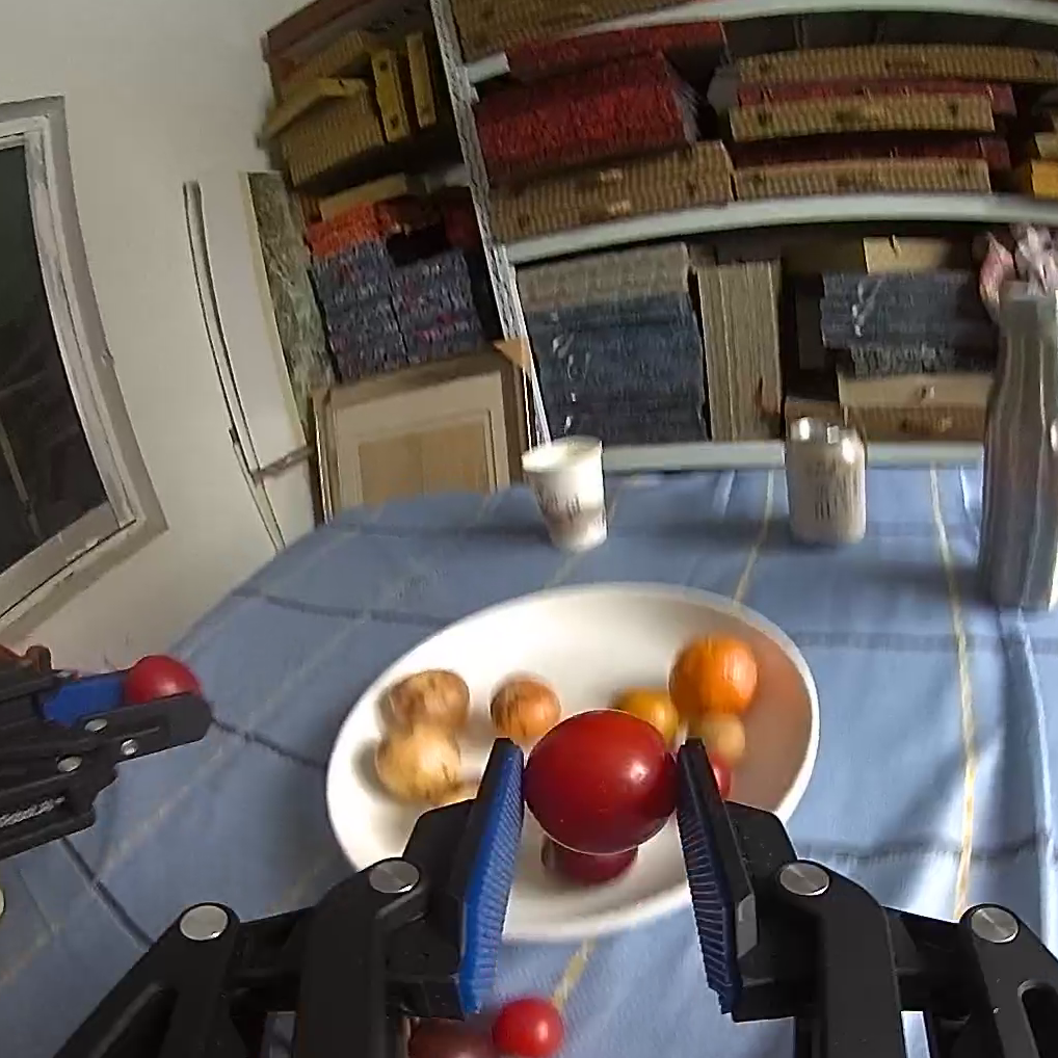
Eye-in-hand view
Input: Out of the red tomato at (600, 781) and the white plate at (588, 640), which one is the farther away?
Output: The white plate.
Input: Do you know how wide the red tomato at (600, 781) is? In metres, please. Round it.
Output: 0.03 metres.
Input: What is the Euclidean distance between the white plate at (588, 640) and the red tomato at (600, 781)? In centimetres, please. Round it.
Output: 30 centimetres.
